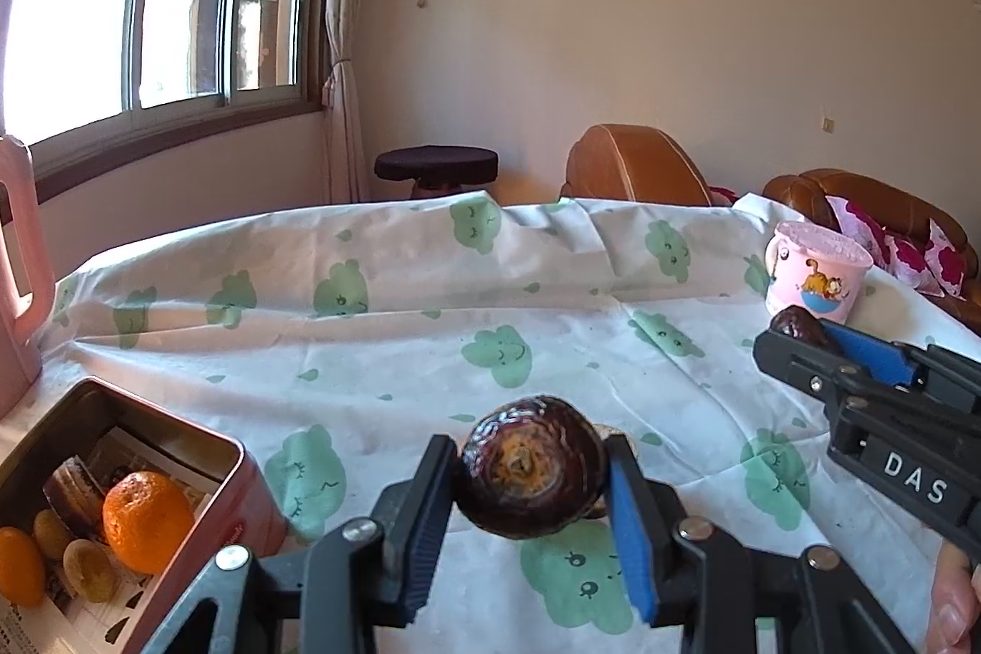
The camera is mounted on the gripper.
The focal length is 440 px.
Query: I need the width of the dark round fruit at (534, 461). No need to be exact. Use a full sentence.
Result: A grasp on the dark round fruit at (534, 461) requires a jaw opening of about 41 millimeters.
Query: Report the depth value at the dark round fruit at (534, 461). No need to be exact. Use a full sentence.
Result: The dark round fruit at (534, 461) lies at roughly 105 millimeters from the camera.
